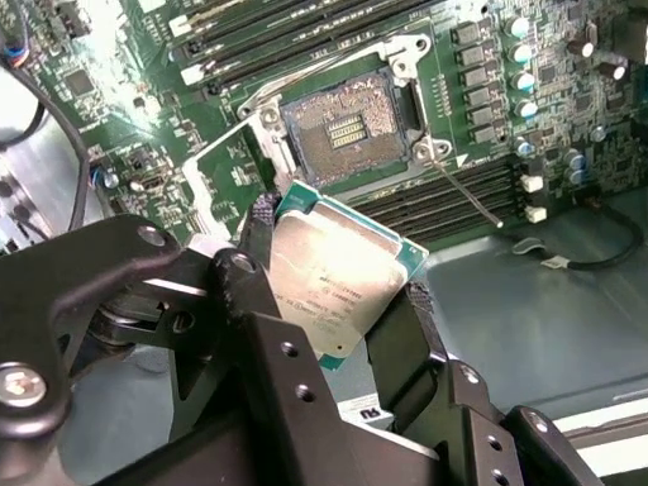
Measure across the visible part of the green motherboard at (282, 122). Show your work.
Real size ~ 30.3 cm
Edges: (74, 122), (634, 122)
Apparent size = 634 - 74 = 560 px
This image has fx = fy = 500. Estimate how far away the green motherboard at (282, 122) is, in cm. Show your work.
Distance = focal length * real size / apparent size = 500 * 30.3 / 560 = 27.1 cm
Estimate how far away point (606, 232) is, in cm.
27.1
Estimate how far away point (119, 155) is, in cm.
27.8
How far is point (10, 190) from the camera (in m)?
0.30
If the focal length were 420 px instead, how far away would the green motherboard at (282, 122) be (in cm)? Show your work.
Distance = focal length * real size / apparent size = 420 * 30.3 / 560 = 22.7 cm
